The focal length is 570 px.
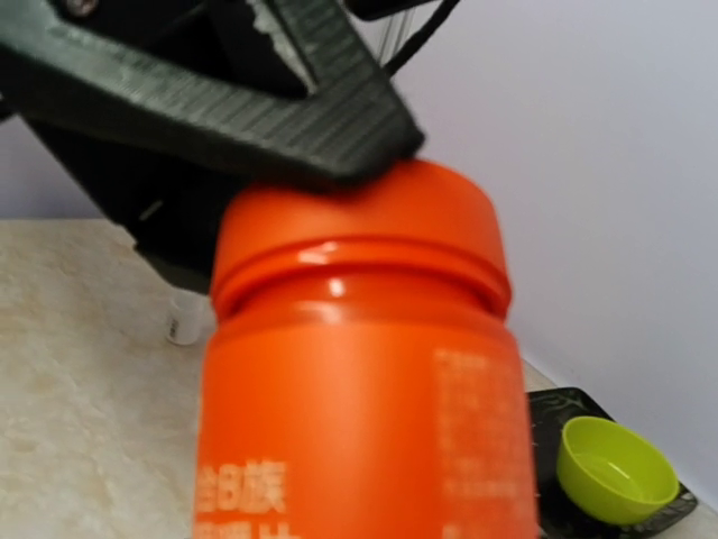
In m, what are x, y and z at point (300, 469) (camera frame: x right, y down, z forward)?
(-0.006, 0.023, 0.063)

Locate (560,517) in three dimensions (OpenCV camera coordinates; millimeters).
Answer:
(174, 207, 442)

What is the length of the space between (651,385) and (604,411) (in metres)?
0.068

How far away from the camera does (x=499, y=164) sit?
30.05 inches

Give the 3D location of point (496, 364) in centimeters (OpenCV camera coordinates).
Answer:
(1.9, 1.3, 7.4)

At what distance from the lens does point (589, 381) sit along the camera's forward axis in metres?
0.664

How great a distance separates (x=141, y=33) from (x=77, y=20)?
13mm

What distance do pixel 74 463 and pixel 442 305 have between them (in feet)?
1.280

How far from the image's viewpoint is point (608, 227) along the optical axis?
0.641 metres

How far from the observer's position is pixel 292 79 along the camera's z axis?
8.6 cm

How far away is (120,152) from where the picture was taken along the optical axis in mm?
132

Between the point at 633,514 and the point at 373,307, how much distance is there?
456 mm

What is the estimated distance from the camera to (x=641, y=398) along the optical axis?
61.1cm

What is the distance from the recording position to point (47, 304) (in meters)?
0.526

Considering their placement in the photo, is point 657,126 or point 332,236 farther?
point 657,126

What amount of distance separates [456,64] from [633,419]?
0.548 m

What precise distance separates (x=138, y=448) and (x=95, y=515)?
71mm

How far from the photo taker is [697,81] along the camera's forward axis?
0.546 m

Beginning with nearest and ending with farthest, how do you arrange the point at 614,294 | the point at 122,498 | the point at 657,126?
the point at 122,498, the point at 657,126, the point at 614,294

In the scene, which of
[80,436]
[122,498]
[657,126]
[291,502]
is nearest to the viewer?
[291,502]

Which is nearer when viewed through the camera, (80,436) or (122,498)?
(122,498)

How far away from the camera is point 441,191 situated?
8.0cm

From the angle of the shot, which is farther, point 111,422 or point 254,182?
point 111,422
